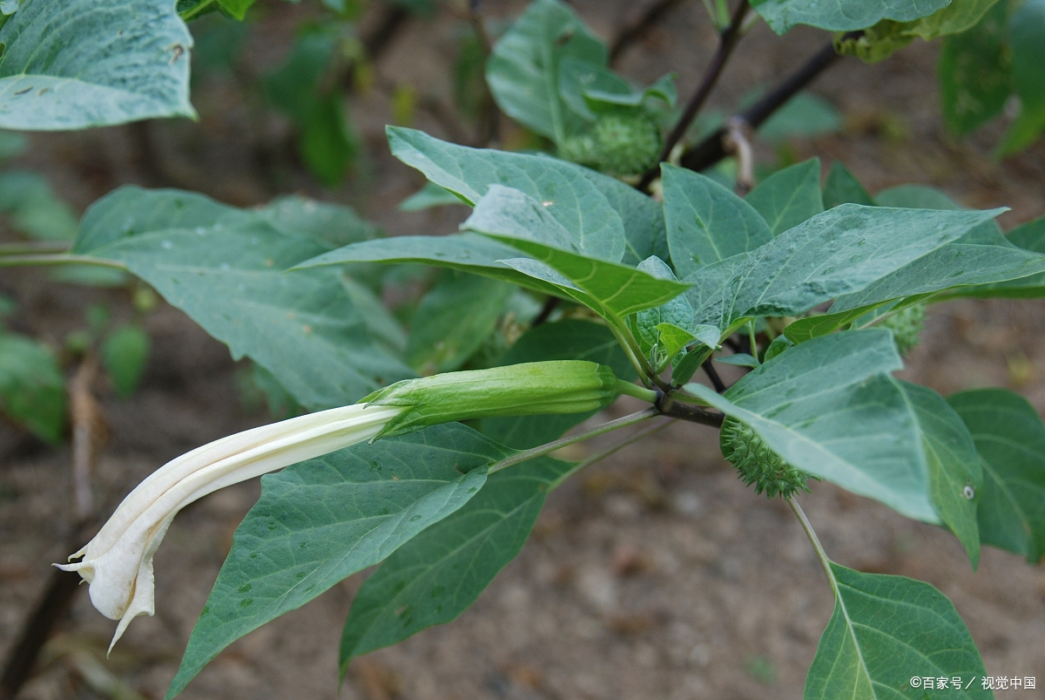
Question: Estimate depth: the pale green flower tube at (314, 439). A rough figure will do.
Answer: Approximately 9 inches.

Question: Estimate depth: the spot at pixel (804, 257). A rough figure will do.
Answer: Approximately 10 inches.

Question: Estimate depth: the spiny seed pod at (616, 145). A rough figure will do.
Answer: Approximately 14 inches.

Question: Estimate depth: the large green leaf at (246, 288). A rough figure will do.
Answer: Approximately 13 inches.

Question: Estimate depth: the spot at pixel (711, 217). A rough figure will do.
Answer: Approximately 11 inches.

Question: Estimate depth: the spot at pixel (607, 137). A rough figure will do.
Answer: Approximately 14 inches.

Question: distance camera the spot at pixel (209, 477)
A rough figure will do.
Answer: Estimated at 9 inches.

